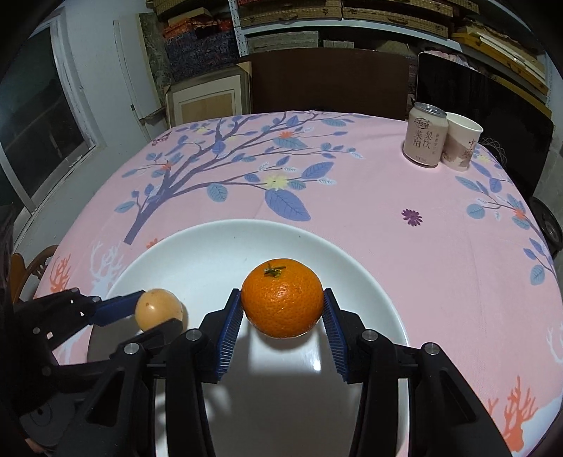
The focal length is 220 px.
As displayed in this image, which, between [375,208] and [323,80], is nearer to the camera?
[375,208]

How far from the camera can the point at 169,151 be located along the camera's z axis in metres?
0.395

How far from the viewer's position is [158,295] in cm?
14.0

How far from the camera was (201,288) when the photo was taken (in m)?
0.180

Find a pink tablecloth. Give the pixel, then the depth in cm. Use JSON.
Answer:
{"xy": [422, 246], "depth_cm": 18.8}

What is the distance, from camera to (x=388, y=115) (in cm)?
88.0

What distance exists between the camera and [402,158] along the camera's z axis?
287 millimetres

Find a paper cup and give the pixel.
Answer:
(461, 146)

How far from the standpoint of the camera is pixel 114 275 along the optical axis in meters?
0.209

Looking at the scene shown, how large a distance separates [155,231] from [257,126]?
11.55 inches

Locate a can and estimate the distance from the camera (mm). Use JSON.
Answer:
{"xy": [424, 133], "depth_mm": 233}

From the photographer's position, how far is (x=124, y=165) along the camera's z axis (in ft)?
1.318

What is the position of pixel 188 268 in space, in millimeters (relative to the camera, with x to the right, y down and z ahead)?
(-87, 26, 185)

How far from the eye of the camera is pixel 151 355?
0.069 m

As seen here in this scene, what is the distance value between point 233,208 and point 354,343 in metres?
0.213

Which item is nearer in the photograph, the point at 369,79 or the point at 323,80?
the point at 369,79

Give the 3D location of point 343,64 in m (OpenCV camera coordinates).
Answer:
(0.296, -0.858, 0.771)

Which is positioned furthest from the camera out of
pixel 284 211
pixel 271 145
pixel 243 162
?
pixel 271 145

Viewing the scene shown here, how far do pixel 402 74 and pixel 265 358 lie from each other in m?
1.203

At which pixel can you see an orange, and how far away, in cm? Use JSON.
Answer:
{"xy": [282, 297], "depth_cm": 9.9}

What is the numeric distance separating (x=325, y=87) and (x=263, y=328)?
1.158 meters
